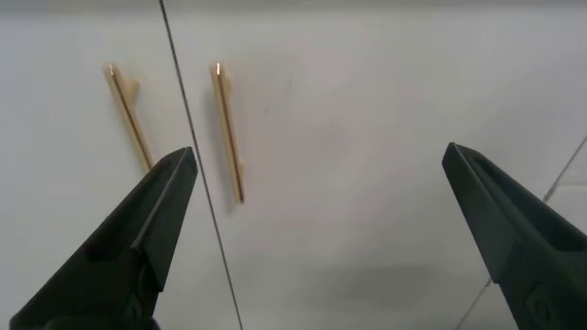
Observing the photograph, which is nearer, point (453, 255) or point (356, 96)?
point (356, 96)

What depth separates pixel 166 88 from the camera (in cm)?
25.0

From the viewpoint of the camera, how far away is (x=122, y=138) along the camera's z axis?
0.917ft

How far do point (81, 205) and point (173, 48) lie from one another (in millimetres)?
203

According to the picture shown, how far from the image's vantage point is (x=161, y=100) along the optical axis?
0.26 metres

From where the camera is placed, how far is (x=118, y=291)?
0.07 m

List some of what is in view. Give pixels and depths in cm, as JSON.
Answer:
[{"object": "cabinet doors", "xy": [381, 137], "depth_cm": 29.1}]

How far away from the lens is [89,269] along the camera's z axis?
74 mm

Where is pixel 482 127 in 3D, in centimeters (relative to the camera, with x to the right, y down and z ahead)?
(16.5, -3.2, 29.0)

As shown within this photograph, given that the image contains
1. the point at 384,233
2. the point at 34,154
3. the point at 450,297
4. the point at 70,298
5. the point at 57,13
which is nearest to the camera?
the point at 70,298

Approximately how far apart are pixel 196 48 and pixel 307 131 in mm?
107

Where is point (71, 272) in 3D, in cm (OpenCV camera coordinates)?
(-4.8, 2.4, 7.2)

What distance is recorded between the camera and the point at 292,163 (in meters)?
0.31

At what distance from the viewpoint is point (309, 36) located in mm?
229

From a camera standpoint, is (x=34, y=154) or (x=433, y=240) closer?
(x=34, y=154)

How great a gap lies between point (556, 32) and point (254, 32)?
0.21 m

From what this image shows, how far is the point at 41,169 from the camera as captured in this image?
0.975 ft

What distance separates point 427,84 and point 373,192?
12.4 centimetres
